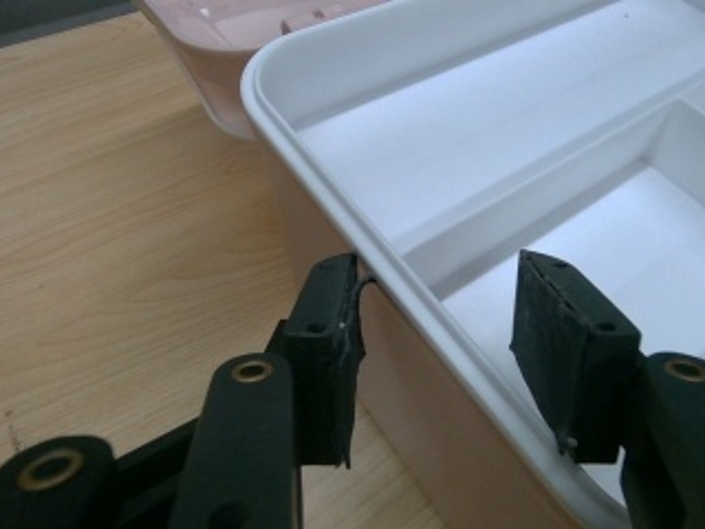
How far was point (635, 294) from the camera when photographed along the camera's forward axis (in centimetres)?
13.4

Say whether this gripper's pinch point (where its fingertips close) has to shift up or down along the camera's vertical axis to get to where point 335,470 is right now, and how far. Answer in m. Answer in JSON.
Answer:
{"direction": "down", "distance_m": 0.078}

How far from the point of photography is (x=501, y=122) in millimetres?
173

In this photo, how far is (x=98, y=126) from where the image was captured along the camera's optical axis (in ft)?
1.00

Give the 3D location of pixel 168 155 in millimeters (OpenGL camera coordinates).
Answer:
(-109, 65, -293)

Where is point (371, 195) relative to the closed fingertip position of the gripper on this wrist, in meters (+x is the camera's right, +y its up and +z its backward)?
(-0.012, 0.030, -0.045)

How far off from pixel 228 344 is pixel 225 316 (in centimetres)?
1.5

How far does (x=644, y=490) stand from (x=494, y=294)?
0.258 ft

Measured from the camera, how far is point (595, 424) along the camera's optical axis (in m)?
0.07

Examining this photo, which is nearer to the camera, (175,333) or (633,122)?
(633,122)

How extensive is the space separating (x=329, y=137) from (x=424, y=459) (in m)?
0.12

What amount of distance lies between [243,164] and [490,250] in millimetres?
188

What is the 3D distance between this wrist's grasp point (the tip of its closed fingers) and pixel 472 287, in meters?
0.03

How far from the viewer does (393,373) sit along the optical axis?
12.6 centimetres

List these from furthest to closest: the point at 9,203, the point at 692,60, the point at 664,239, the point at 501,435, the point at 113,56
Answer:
the point at 113,56 → the point at 9,203 → the point at 692,60 → the point at 664,239 → the point at 501,435

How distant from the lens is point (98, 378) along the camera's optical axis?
219 mm

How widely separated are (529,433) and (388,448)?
14.2 centimetres

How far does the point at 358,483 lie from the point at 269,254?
121 millimetres

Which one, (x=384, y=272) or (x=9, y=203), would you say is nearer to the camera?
(x=384, y=272)

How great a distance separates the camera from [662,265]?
0.14 m

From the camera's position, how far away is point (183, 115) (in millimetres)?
313

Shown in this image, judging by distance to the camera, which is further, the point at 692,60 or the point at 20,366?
the point at 20,366

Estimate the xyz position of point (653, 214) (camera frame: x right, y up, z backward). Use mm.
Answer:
(101, 17, -152)

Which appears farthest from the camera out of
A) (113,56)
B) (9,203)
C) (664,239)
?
(113,56)

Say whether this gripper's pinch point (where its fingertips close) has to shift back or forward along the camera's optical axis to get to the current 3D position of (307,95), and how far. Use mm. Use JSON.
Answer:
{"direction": "forward", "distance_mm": 51}

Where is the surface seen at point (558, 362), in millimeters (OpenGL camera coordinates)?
(33, -16, -75)

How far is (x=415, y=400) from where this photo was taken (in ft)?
0.39
